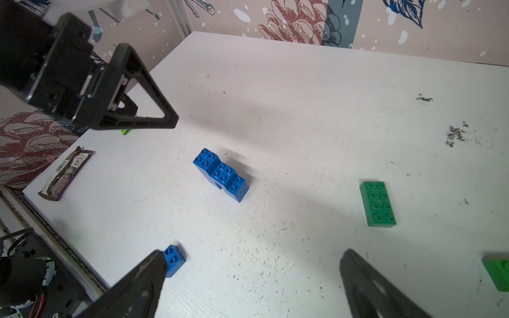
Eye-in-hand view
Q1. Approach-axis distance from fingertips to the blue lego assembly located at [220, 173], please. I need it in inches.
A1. 7.7 in

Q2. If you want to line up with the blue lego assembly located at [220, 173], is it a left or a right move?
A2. left

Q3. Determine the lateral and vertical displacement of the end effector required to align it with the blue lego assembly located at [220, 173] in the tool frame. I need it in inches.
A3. left 2.3 in; down 2.8 in

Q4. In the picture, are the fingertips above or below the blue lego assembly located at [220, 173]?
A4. below

